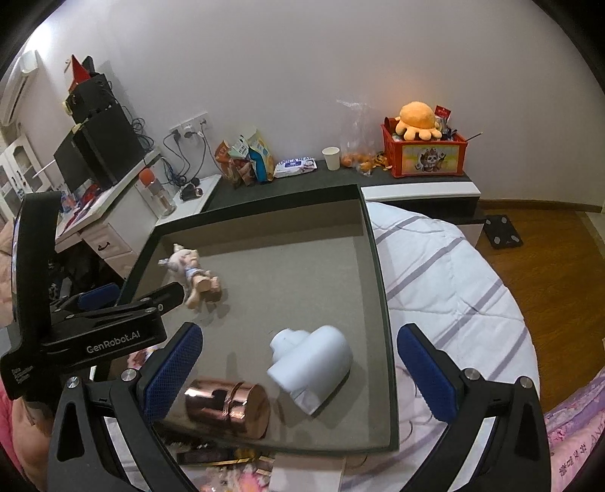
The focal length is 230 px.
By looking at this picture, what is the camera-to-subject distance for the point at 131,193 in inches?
33.89

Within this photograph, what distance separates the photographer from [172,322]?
24.3 cm

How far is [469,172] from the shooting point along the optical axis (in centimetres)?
94.9

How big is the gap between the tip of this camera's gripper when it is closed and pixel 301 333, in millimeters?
40

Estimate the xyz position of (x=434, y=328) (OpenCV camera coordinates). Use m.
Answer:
(0.118, 0.059, 0.171)

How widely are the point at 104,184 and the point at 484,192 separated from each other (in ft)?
6.742

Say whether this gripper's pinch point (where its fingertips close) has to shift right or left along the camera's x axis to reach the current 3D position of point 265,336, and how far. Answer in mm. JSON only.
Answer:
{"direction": "left", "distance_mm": 32}

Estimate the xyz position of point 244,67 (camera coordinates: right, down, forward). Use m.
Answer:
(-0.227, -0.812, 0.718)

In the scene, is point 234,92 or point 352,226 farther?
point 234,92

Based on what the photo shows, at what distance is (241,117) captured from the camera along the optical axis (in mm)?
904

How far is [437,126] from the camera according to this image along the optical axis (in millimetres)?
702

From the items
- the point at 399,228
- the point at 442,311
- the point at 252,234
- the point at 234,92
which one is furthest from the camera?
the point at 234,92

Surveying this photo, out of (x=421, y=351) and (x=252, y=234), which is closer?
(x=421, y=351)

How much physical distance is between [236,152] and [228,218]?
80.7cm

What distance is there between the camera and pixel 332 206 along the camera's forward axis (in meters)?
0.248

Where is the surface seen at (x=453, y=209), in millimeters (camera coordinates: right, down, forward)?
(616, -200, 765)

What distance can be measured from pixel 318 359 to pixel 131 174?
117.4cm

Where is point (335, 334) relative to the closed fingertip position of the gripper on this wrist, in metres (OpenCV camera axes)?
(0.024, 0.013, 0.019)

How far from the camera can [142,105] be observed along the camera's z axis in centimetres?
81.2

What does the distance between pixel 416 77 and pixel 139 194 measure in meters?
1.368

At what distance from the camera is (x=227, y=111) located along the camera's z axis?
0.883 meters

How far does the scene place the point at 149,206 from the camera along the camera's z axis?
0.977 metres

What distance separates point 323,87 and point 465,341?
100.1cm

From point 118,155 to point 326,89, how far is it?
3.270 ft

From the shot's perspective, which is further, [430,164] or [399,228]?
[430,164]

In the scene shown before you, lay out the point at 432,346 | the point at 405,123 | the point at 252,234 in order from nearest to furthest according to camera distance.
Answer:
the point at 432,346 → the point at 252,234 → the point at 405,123

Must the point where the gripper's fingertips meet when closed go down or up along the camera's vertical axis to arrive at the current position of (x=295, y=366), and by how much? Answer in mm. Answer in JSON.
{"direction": "down", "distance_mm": 28}
